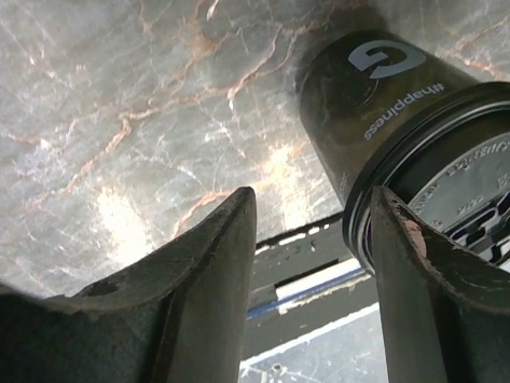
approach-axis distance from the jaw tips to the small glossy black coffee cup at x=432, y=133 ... 0.016 m
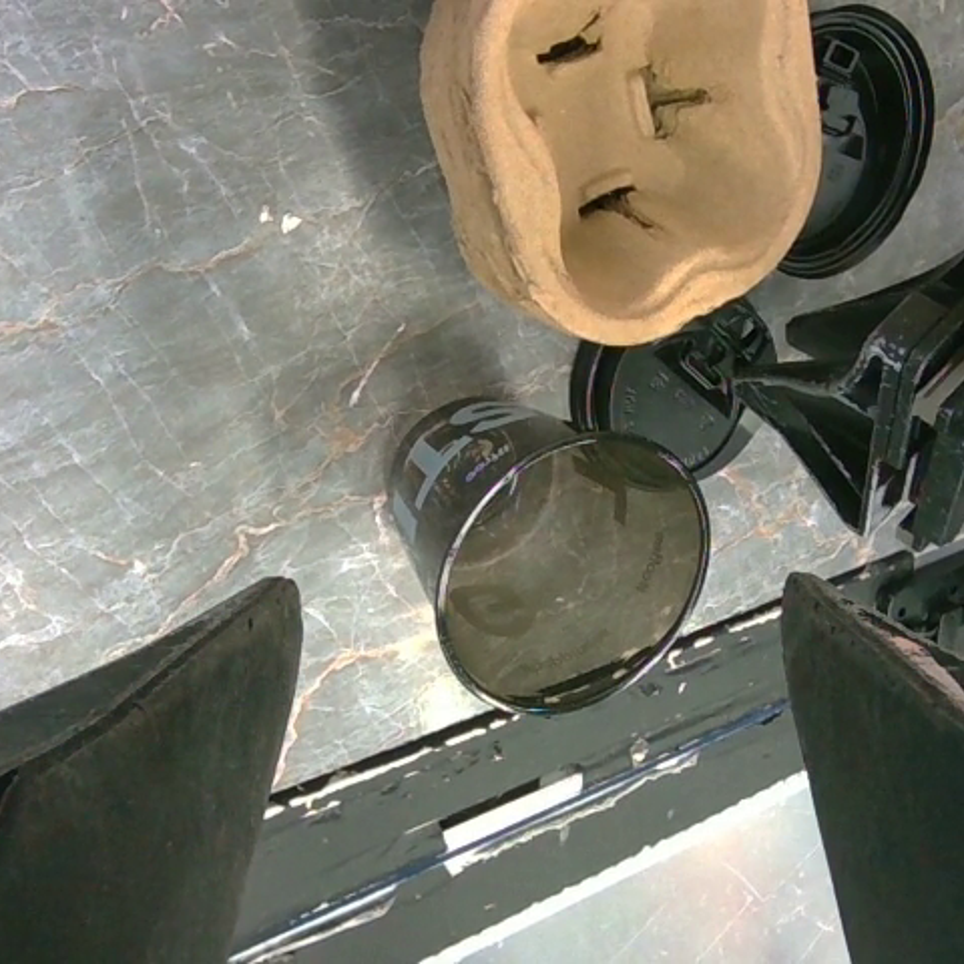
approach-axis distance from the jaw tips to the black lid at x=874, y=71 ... 0.245 m
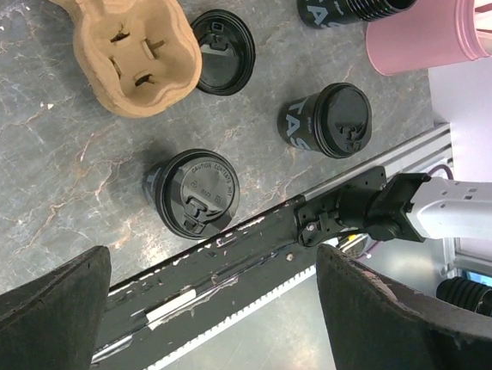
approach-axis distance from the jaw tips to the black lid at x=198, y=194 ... 0.159 m
